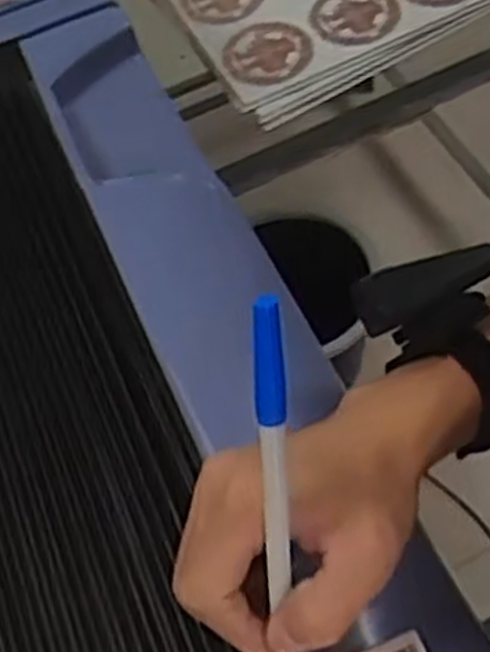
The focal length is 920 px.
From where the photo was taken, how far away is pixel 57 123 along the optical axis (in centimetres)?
59.6

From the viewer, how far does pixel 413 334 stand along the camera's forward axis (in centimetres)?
42.9

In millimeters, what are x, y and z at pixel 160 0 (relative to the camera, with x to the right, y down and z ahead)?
(-89, -344, 943)

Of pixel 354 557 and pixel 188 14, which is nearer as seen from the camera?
pixel 354 557

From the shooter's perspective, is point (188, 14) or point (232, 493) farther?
point (188, 14)

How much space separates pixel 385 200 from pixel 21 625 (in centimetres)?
111.2

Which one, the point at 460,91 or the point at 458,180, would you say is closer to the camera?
the point at 460,91

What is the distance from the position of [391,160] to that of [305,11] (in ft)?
1.70

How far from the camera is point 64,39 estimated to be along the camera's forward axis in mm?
610

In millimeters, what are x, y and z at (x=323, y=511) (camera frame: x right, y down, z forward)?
(30, 70, 358)

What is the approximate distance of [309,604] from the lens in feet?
1.15

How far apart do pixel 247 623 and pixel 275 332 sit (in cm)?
12.1

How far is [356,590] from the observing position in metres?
0.35

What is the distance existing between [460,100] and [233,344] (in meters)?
0.64

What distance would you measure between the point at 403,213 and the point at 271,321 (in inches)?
47.53

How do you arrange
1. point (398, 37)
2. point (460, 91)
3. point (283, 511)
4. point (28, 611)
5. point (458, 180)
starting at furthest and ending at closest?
point (458, 180) > point (460, 91) > point (398, 37) > point (28, 611) > point (283, 511)

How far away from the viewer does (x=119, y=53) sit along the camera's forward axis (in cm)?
61.6

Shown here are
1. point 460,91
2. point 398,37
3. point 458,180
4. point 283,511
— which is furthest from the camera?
point 458,180

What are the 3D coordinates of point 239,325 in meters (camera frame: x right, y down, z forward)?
(-0.004, -0.001, 0.636)

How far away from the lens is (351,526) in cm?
36.0

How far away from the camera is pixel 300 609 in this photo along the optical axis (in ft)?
1.15

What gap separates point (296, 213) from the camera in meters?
1.37

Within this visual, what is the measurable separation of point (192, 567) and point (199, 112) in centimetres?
133.4
